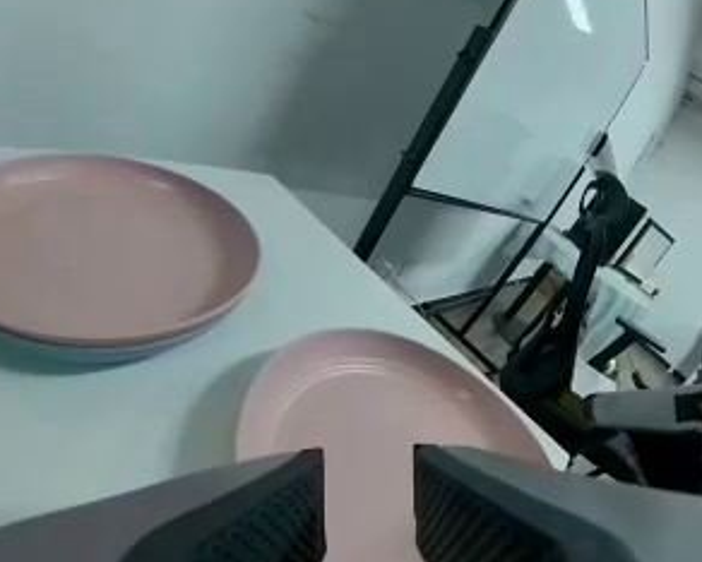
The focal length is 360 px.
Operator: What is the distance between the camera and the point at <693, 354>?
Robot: Roughly 324.2 centimeters
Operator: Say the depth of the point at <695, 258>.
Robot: Roughly 323.0 centimeters
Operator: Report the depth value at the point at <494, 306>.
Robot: Roughly 258.3 centimeters
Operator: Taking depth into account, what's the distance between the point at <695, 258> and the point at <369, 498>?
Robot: Roughly 504.7 centimeters
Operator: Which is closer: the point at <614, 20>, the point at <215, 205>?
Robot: The point at <215, 205>
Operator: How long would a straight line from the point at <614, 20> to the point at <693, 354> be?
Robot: Roughly 444.2 centimeters
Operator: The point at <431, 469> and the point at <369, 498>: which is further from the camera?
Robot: The point at <369, 498>
